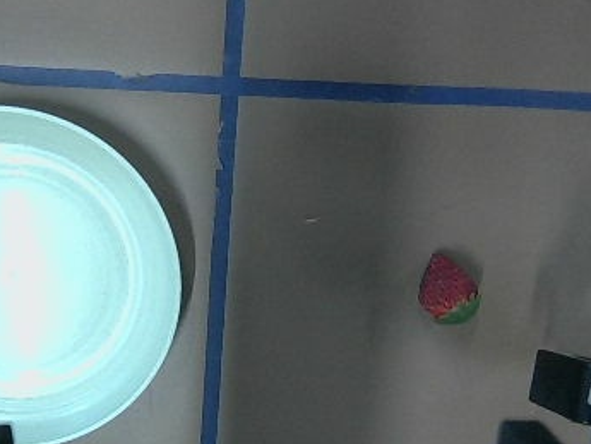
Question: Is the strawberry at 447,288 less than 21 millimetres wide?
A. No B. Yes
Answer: A.

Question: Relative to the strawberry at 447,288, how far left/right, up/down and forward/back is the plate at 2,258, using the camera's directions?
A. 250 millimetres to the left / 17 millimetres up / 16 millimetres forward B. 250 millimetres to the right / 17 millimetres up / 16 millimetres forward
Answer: A.

